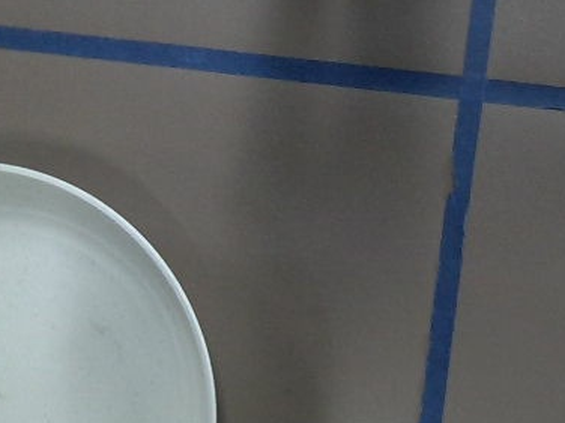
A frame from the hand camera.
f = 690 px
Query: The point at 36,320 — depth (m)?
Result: around 0.313 m
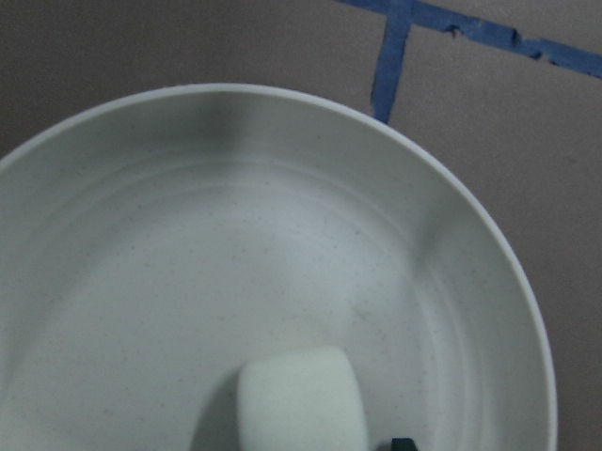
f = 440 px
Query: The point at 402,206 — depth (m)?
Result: around 0.158 m
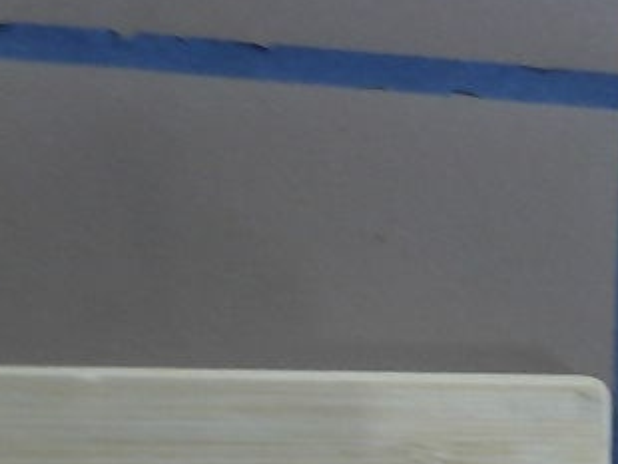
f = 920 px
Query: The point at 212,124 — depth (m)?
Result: around 0.241 m
